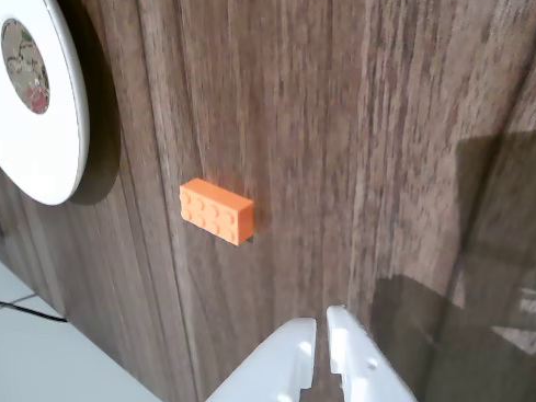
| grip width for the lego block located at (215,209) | 0.8 inches |
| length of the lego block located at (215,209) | 1.4 inches |
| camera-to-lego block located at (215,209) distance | 6.3 inches |
